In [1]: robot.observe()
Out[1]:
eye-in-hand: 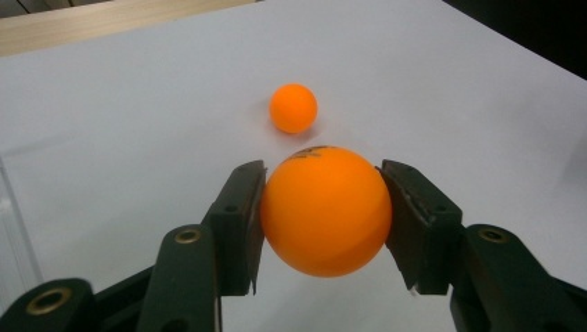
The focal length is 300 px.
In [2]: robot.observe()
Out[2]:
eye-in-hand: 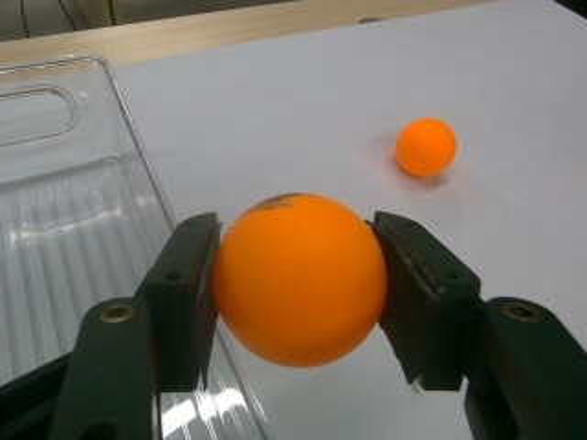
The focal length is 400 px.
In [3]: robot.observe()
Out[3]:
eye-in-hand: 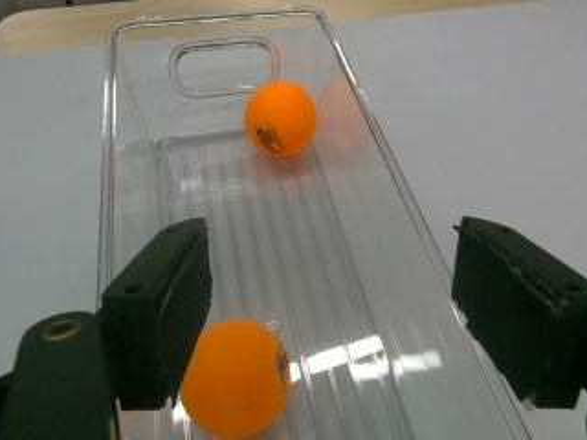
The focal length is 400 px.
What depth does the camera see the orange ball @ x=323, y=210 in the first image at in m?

Approximately 0.069 meters

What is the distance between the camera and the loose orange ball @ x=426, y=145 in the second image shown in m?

Approximately 0.272 meters

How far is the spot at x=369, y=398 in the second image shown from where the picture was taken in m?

Approximately 0.194 meters

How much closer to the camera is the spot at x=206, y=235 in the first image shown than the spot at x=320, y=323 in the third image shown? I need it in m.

0.118 meters

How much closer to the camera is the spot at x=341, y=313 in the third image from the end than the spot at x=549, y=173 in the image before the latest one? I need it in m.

0.146 meters

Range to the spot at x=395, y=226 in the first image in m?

Approximately 0.081 meters

